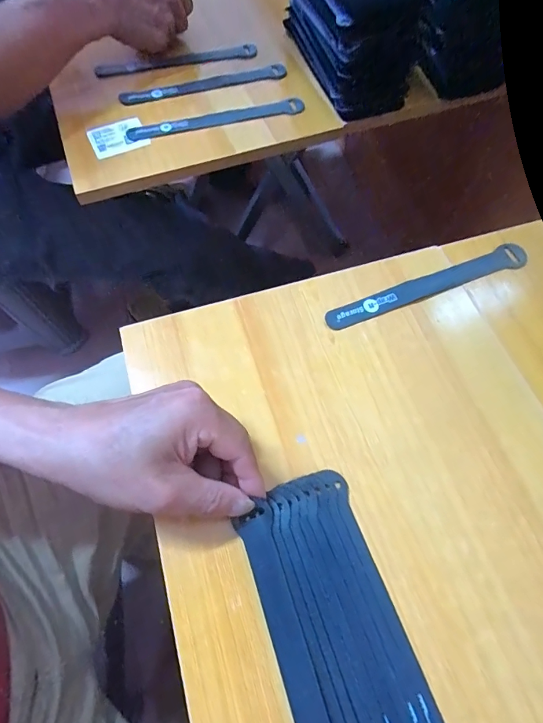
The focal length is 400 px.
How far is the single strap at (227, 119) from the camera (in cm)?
45.3
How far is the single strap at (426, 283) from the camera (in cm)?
35.5
